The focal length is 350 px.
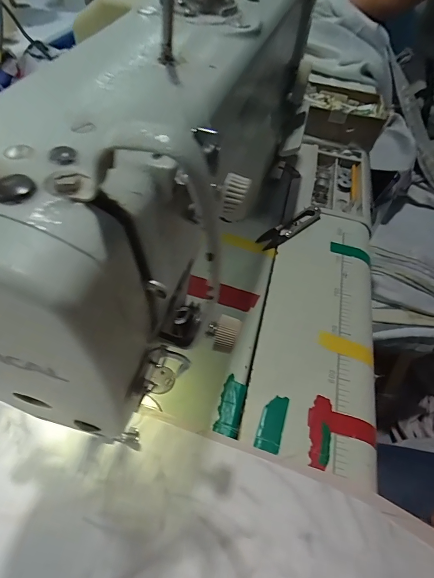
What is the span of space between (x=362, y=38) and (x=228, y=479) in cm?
108.7

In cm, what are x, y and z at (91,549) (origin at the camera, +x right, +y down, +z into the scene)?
(-7.8, 16.3, 22.0)

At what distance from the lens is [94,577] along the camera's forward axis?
21.1 cm

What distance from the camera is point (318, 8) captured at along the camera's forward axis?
91.0 cm

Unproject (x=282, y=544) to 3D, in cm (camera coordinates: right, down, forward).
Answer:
(4.3, 16.7, 22.8)

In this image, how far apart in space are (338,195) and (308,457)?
37.8 centimetres

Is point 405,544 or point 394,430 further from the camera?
point 394,430

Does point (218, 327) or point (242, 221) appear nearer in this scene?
point (218, 327)

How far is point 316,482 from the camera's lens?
0.25 meters

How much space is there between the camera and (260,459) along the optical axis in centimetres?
26.2

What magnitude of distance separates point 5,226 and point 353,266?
37.7 cm

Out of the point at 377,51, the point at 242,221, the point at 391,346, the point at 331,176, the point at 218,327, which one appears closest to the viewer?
the point at 218,327

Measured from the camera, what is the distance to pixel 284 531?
23.3 cm

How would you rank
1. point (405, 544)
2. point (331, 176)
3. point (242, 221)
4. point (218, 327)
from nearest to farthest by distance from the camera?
point (218, 327) → point (405, 544) → point (242, 221) → point (331, 176)

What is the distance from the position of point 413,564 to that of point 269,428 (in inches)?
5.11

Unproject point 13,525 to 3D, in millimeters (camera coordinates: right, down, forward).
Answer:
(-129, 150, 225)

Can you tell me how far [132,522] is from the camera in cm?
23.1

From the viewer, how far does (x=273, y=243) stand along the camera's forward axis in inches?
16.12

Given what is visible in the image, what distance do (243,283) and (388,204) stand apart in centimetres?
74.3

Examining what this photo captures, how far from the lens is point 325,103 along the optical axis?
0.60m

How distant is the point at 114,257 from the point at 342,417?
0.841 ft

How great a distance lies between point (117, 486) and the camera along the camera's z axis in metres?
0.24
